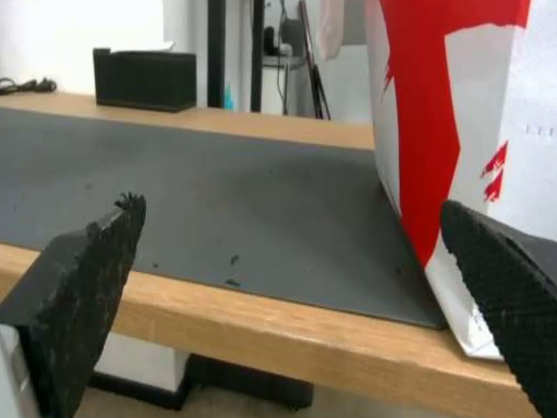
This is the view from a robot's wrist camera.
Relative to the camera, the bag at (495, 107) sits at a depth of 181 mm.
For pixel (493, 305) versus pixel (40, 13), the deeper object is pixel (40, 13).
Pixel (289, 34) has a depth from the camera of 2534 mm.
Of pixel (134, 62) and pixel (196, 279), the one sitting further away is pixel (134, 62).
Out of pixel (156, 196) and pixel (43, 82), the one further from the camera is pixel (43, 82).
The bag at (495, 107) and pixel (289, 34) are 2520 mm apart.
